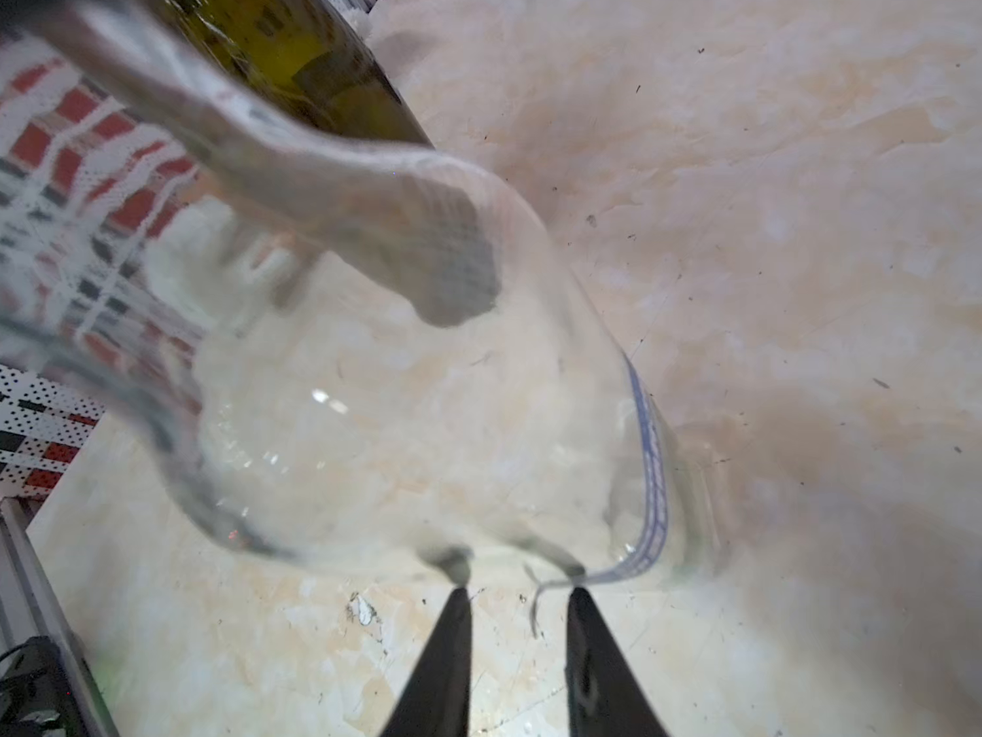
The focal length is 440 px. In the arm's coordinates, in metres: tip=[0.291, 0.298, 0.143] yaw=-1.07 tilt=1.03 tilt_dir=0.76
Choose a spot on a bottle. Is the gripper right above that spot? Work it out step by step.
Bottle: at (267, 27)
Spot straight below the gripper: (625, 627)
Offset right in the image ≈ -0.083 m
Offset up in the image ≈ 0.189 m
Image right, in the arm's axes = (cos(yaw), sin(yaw)) = (cos(-1.07), sin(-1.07)) = (0.480, -0.877)
Image up, in the arm's axes = (-sin(yaw), cos(yaw)) = (0.877, 0.480)
Move = offset right × image right + offset up × image up = -0.083 × (0.480, -0.877) + 0.189 × (0.877, 0.480) = (0.126, 0.164) m
New position = tip + move = (0.291, 0.298) + (0.126, 0.164) = (0.417, 0.462) m
Distance to move = √(0.126² + 0.164²) = 0.207 m
Lined up (within 0.02 m)? 0.207 ≥ 0.02, so no
